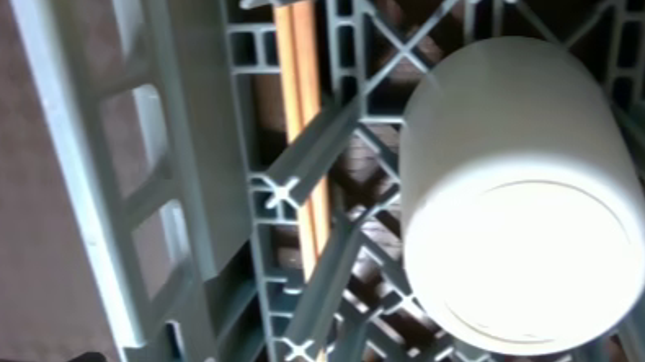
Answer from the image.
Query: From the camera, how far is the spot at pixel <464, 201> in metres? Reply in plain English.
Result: Roughly 0.118 metres from the viewpoint.
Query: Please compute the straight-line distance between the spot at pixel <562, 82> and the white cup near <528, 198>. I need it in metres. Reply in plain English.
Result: Around 0.047 metres.
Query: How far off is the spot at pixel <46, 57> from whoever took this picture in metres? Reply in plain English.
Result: That's 0.134 metres.
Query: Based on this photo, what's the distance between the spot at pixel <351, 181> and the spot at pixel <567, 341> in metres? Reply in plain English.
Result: Around 0.128 metres.
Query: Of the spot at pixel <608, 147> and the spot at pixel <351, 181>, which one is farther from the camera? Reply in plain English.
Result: Probably the spot at pixel <351, 181>.
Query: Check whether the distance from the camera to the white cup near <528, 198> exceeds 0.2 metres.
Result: No.
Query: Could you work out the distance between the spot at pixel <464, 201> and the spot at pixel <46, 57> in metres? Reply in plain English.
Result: Around 0.105 metres, point to point.
